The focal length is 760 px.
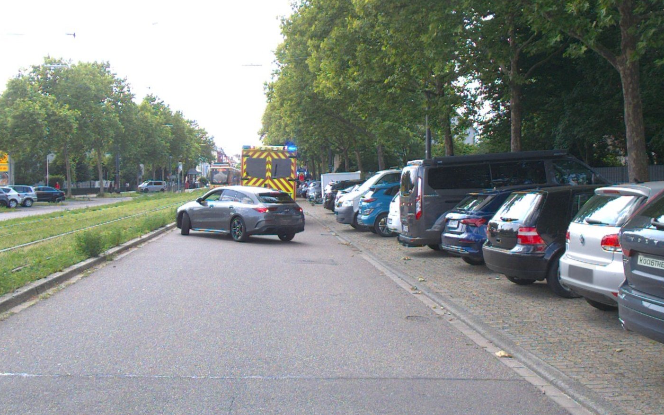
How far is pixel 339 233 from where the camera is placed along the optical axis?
979 inches

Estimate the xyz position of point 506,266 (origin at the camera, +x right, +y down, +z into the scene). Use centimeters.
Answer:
(243, 79, 1080)

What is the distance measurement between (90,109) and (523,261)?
226 ft

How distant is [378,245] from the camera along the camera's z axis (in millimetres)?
19594

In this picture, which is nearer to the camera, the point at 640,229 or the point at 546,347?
the point at 640,229

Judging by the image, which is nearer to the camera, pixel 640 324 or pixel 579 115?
pixel 640 324

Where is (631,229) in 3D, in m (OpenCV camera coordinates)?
(2.39, 0.17, 6.20)

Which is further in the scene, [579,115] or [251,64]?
[251,64]

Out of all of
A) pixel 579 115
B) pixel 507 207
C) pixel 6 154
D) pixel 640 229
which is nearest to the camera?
pixel 640 229

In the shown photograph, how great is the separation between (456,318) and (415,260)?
6.68 m

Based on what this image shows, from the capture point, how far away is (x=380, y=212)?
2268 centimetres

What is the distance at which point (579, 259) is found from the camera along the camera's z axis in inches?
338

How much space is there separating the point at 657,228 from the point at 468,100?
30.6 m

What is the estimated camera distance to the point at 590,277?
837cm

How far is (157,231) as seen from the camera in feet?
72.3

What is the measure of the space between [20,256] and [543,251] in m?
10.3

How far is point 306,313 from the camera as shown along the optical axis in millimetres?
9294

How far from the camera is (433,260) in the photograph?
15.6 meters

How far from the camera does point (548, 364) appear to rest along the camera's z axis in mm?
6751

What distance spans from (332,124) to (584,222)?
57.4 metres

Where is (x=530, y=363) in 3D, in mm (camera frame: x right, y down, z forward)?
(1778, 1330, 6948)

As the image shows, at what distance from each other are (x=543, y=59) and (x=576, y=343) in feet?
86.1

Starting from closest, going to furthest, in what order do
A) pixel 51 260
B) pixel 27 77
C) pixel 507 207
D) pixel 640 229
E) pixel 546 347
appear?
pixel 640 229
pixel 546 347
pixel 507 207
pixel 51 260
pixel 27 77
